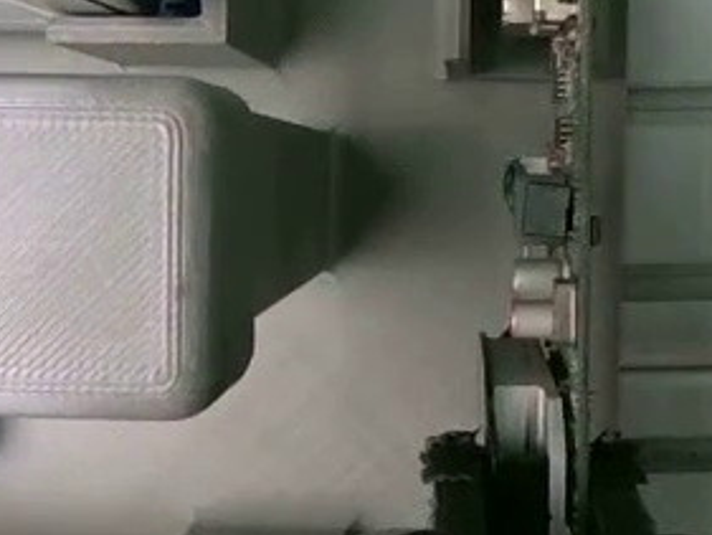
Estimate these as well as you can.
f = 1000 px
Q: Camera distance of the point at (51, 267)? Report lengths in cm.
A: Maybe 8.5 centimetres.
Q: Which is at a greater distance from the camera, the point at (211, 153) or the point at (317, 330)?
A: The point at (317, 330) is more distant.
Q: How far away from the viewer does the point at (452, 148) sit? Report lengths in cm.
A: It's about 22.1 centimetres away.
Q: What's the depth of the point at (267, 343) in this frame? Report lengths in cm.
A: About 23.1 centimetres.
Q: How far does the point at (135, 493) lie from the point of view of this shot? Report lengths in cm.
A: Roughly 23.8 centimetres from the viewpoint.
